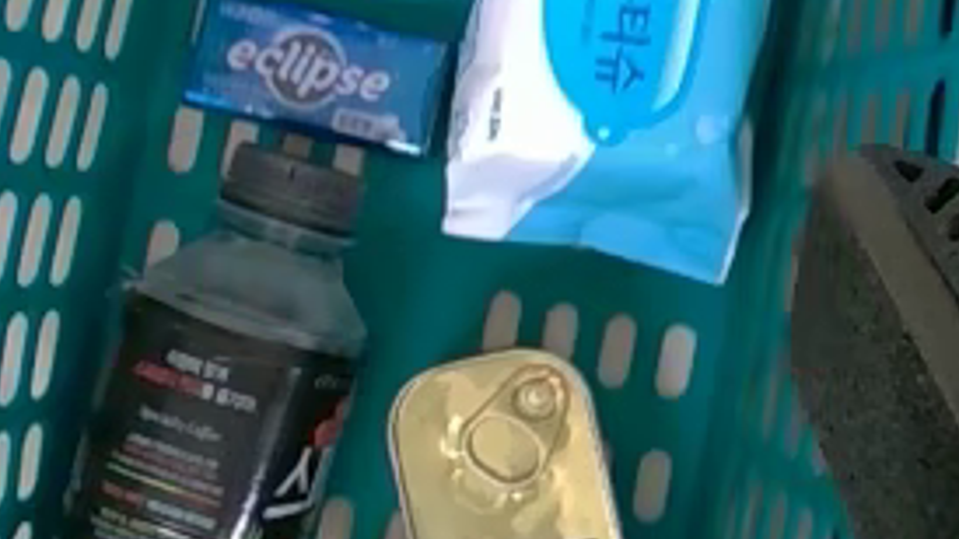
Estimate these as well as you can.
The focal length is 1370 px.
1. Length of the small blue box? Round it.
A ruler laid along the small blue box would read about 8 cm.
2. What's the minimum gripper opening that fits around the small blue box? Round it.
The true width of the small blue box is 3 cm.
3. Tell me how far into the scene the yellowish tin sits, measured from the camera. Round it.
The depth of the yellowish tin is 37 cm.
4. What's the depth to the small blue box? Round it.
In camera coordinates, the small blue box has a depth of 41 cm.
